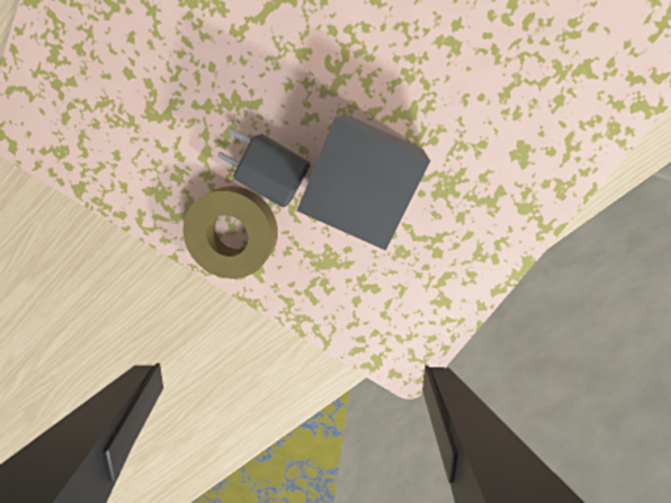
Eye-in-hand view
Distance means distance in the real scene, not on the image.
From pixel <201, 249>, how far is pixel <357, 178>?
5.6 inches
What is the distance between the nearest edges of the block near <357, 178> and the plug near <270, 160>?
0.3 inches
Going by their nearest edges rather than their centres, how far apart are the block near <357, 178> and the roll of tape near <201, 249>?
1.4 inches
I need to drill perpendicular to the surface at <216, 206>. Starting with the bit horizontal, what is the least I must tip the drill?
90°
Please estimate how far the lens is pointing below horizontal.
70°
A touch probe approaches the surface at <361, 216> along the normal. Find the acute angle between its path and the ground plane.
90°
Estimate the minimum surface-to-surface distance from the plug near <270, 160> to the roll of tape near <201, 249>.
0.3 inches
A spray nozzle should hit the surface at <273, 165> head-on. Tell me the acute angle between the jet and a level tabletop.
90°
